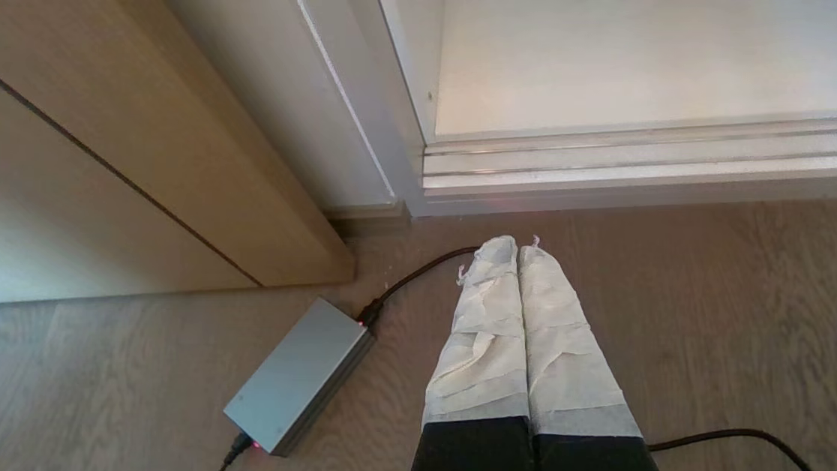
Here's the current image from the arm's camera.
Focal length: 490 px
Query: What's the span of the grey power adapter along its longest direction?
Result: about 0.211 metres
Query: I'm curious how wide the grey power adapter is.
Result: about 0.109 metres
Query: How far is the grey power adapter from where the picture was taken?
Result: about 0.678 metres
